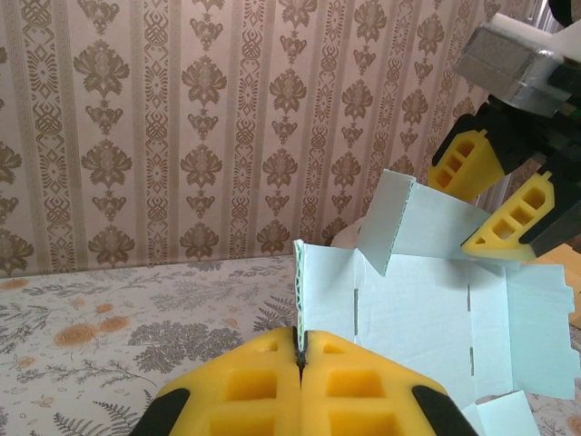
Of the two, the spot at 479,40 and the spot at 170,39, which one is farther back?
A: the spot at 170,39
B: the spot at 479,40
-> A
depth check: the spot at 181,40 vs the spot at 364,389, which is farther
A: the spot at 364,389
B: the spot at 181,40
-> B
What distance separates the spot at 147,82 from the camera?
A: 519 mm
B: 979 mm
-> A
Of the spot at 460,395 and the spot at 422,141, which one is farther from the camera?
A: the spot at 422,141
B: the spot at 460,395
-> A
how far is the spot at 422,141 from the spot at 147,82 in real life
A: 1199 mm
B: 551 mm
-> B
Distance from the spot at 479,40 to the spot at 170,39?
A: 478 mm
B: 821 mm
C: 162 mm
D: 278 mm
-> A
